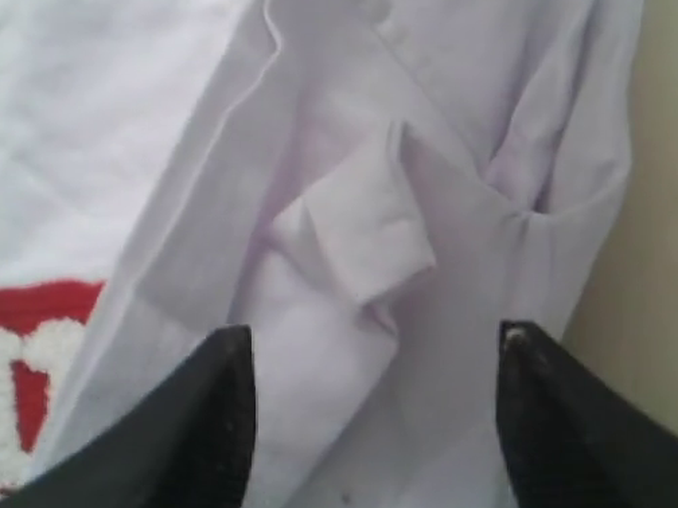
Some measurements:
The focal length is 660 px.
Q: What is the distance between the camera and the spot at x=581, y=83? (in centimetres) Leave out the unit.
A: 17.8
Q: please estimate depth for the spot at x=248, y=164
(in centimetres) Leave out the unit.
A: 17.8
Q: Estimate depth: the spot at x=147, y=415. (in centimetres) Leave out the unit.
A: 8.9
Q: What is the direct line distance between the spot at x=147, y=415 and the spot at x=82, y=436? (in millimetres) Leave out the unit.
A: 98
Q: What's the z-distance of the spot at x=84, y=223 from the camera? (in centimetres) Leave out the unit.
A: 20.3
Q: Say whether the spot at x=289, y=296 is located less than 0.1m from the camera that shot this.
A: nope
